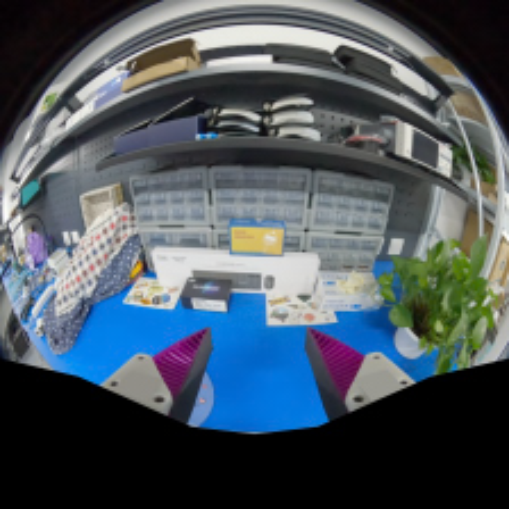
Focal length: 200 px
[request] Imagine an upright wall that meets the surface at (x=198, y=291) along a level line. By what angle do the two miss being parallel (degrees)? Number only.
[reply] 87
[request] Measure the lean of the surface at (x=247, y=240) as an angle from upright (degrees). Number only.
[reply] 1
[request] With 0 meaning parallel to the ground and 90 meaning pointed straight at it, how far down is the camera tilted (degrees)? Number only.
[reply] 30
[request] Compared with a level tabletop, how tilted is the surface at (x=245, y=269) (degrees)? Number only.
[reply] 89
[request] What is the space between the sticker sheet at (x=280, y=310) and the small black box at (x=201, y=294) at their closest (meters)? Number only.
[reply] 0.107
